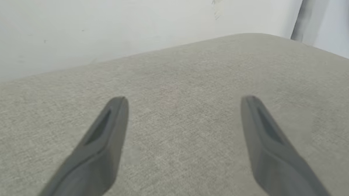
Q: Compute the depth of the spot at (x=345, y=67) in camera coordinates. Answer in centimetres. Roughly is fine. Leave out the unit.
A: 43
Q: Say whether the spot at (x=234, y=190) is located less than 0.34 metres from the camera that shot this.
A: yep
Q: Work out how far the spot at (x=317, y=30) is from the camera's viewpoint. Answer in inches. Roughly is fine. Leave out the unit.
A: 40
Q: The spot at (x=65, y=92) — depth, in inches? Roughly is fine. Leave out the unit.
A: 11
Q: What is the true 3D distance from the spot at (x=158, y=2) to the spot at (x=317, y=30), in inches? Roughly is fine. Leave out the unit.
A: 27
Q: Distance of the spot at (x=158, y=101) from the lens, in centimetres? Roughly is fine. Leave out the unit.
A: 27
